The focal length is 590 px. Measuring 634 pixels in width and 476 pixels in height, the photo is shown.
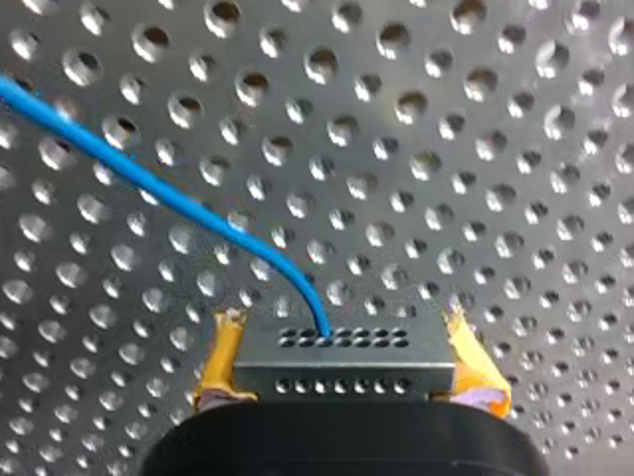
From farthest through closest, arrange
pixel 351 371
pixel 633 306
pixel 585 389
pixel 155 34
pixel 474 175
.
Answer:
pixel 585 389
pixel 633 306
pixel 474 175
pixel 155 34
pixel 351 371

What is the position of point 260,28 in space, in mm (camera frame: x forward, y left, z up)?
(158, 15, 54)

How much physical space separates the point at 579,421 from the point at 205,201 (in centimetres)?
19.0

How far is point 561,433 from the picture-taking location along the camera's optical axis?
262 mm

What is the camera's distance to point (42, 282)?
0.20 meters

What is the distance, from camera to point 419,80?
0.17 m

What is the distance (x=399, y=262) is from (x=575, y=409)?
0.12 m

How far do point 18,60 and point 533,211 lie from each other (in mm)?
159

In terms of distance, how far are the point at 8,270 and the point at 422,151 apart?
13.9 centimetres

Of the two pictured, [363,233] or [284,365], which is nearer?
[284,365]

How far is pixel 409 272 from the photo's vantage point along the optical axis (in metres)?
0.21

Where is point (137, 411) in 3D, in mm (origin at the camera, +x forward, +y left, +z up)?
(240, 72, -70)

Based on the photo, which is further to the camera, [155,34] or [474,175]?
[474,175]

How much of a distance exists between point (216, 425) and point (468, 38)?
12.4 centimetres

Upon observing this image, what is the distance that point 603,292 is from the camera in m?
0.21

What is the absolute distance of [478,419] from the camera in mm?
86

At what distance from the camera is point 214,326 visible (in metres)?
0.22

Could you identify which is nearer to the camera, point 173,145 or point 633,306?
point 173,145

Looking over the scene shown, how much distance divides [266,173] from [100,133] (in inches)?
1.90

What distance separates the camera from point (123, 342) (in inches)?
8.58

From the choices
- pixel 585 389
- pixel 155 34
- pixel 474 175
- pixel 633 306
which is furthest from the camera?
pixel 585 389

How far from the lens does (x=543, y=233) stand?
0.20m

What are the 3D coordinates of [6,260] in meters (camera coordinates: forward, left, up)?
(0.195, 0.100, -0.007)
